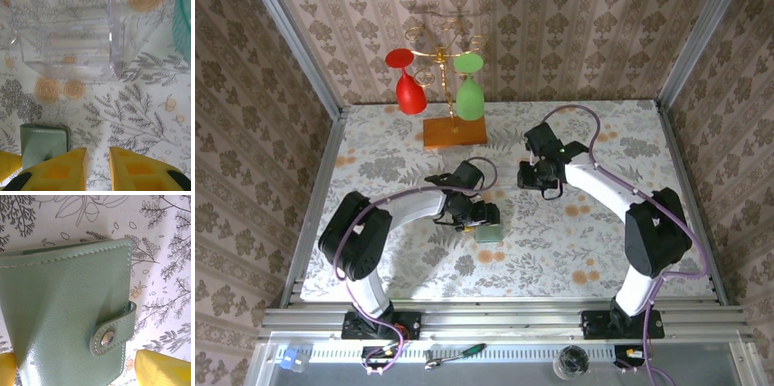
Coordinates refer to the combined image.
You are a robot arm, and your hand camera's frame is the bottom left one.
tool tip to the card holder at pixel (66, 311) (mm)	30
